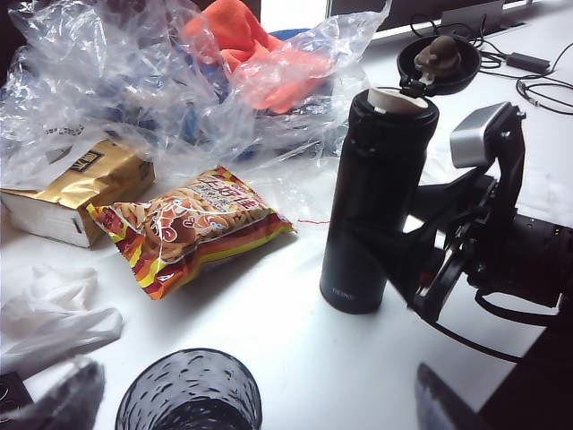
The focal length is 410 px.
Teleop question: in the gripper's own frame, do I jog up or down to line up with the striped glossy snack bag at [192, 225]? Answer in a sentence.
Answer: In the tool frame, the vertical direction toward the striped glossy snack bag at [192, 225] is down.
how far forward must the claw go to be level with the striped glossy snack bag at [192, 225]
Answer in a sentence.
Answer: The striped glossy snack bag at [192, 225] is 26.1 cm ahead.
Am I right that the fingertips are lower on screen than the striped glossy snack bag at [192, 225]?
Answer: Yes.
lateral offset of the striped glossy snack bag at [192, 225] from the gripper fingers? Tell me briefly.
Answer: 8.7 cm to the left, more or less.
